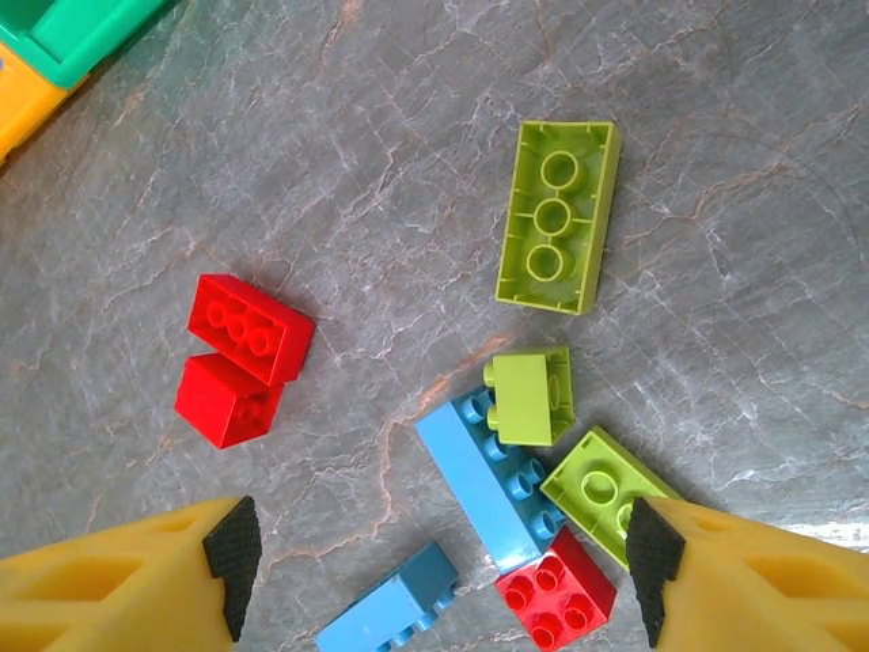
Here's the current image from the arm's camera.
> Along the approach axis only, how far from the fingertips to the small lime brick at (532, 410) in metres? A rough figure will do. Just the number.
0.08
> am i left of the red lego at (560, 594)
Yes
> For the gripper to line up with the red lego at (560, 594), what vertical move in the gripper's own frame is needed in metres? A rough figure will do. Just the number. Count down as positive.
0.10
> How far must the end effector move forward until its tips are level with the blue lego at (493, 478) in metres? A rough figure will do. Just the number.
0.08
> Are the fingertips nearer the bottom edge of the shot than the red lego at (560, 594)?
No
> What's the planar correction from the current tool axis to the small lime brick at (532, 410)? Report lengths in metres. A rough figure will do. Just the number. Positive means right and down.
0.03, 0.03
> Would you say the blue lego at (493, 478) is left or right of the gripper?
right
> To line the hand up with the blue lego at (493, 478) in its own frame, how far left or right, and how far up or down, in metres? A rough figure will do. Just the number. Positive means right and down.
0.02, 0.06
